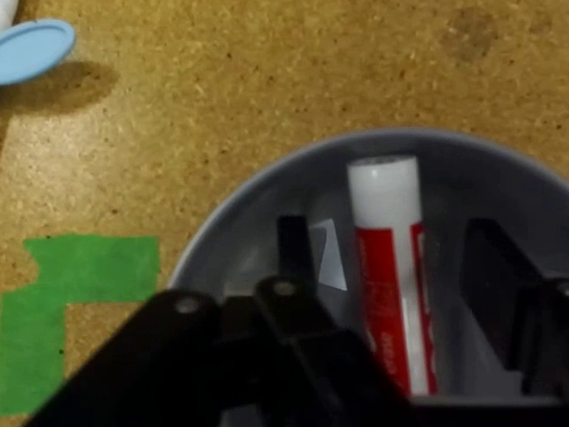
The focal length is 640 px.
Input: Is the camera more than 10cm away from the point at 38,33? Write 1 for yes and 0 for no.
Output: 1
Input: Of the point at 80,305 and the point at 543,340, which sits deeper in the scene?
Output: the point at 80,305
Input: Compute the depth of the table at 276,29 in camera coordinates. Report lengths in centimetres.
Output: 22.0cm
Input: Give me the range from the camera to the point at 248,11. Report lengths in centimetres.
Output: 22.2cm
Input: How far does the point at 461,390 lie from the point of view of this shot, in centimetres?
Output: 19.1cm
